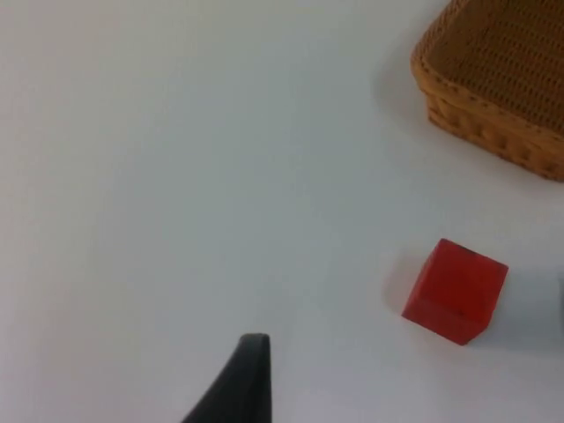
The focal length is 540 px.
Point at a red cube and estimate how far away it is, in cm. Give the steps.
Position in the image: (453, 299)
Endpoints: (439, 333), (474, 252)
Span in the image = sqrt((474 - 439)**2 + (333 - 252)**2) = 88 px
Physical span ~ 6.4 cm
Depth = focal length * physical span / span in the image = 540 * 6.4 / 88 = 39.3 cm
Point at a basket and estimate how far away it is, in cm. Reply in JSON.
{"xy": [488, 61], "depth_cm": 51.5}
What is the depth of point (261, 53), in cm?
52.8
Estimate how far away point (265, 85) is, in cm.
50.8
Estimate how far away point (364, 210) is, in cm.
44.7
